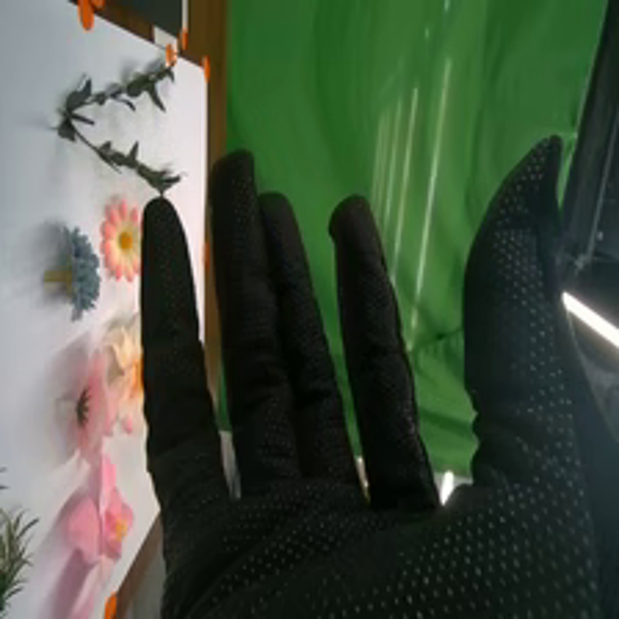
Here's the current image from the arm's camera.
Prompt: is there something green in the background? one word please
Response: yes

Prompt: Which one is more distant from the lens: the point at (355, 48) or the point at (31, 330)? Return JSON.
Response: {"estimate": "point at (355, 48)"}

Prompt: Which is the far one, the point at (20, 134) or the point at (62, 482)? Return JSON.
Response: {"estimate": "point at (62, 482)"}

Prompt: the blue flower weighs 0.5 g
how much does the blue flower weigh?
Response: 0.5 g

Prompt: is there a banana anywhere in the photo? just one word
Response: no

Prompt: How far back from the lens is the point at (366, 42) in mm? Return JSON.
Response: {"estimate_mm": 538}

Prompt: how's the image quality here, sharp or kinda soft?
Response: a bit soft and blurry

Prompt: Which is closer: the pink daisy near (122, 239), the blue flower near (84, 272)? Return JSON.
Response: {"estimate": "blue flower"}

